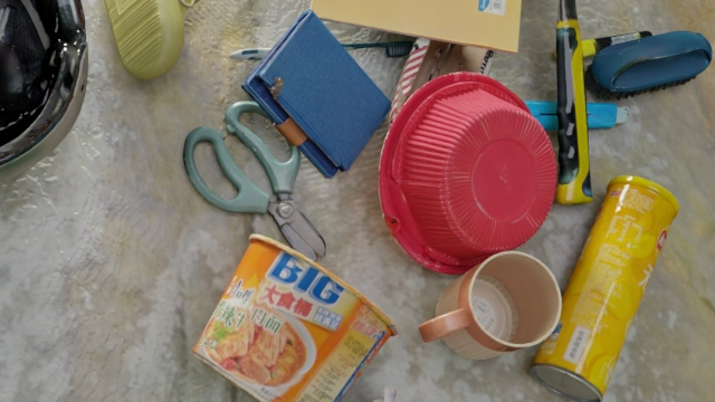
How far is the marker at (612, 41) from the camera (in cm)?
110.3
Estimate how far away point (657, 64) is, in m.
1.046
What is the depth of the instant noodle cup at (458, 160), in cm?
94.3
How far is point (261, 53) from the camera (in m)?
1.019
